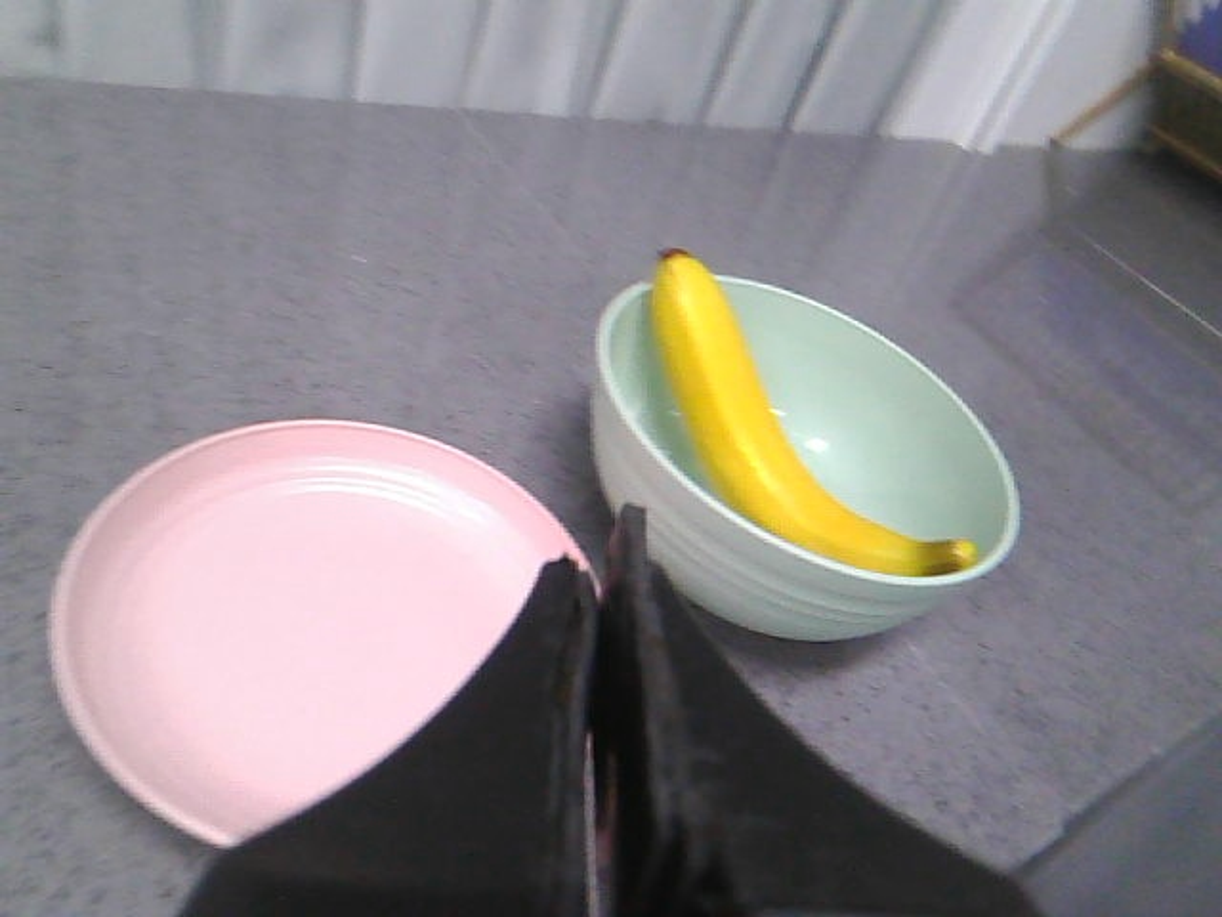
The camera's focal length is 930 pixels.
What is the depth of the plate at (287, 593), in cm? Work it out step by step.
Real size ≈ 18.5 cm
Edge pixels: (103, 767), (439, 443)
Apparent size = √((439 − 103)² + (767 − 443)²) = 467 px
Distance from the camera = focal length × real size / apparent size = 930 × 18.5 / 467 = 36.8 cm
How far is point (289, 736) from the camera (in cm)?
32.8
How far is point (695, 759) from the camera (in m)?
0.074
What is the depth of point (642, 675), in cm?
9.2
